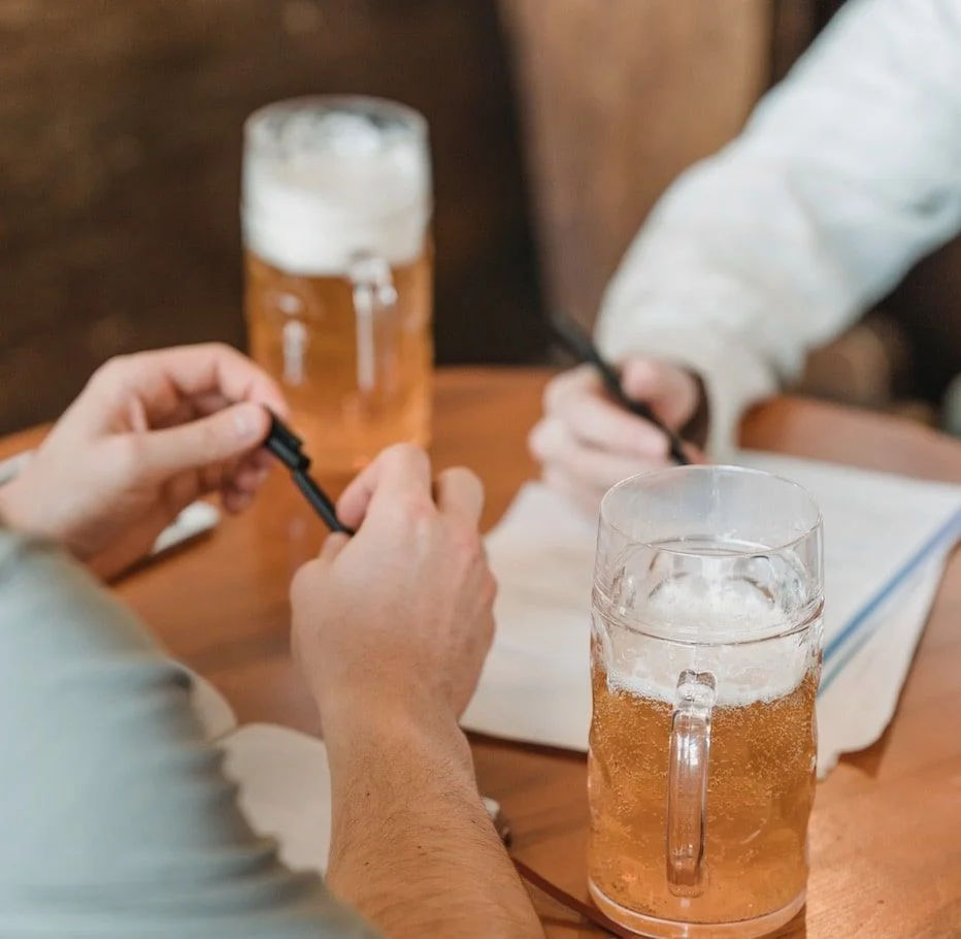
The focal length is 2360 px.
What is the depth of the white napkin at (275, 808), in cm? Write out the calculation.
Edges: (268, 724), (296, 869)
Actual size ≈ 6.3 cm
Size in pixels = √((296 - 268)² + (869 - 724)²) = 148 px
Depth = focal length · actual size / size in pixels = 2360 · 6.3 / 148 = 100.5 cm
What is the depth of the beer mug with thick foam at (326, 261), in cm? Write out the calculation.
Edges: (337, 96), (335, 473)
Actual size ≈ 21.4 cm
Size in pixels = √((337 - 335)² + (473 - 96)²) = 377 px
Depth = focal length · actual size / size in pixels = 2360 · 21.4 / 377 = 134.0 cm
